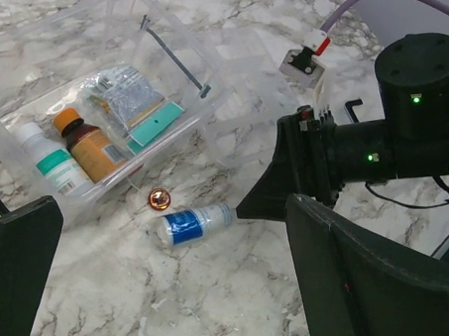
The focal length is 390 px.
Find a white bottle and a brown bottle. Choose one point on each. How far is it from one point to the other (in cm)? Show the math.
White bottle: at (190, 224), depth: about 42.4 cm
Brown bottle: at (98, 155), depth: about 40.4 cm
Offset across the image: about 12.2 cm
Depth offset = 42.4 - 40.4 = 2.0 cm
Distance = sqrt(offset across the image^2 + depth offset^2) = sqrt(12.2^2 + 2.0^2) = 12.4 cm
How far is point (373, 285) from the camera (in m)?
0.081
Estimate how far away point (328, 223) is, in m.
0.109
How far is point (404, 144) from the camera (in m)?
0.325
